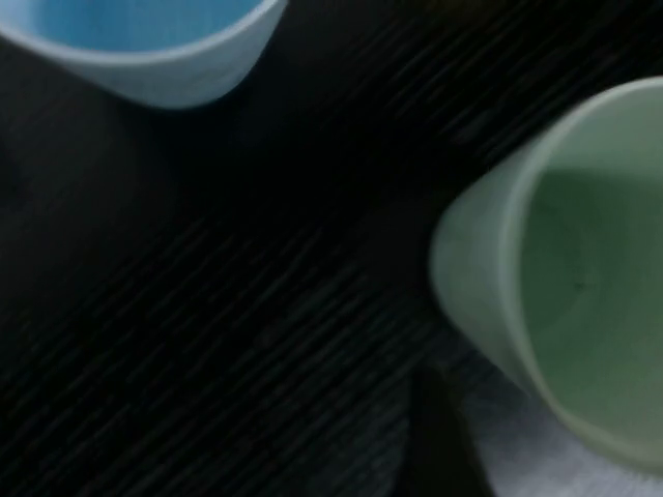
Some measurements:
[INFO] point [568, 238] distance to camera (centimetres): 21
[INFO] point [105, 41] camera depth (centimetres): 20
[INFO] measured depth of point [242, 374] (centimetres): 21
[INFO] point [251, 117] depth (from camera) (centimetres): 21
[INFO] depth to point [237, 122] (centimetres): 21
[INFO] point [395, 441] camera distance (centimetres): 21
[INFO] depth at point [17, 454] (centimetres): 20
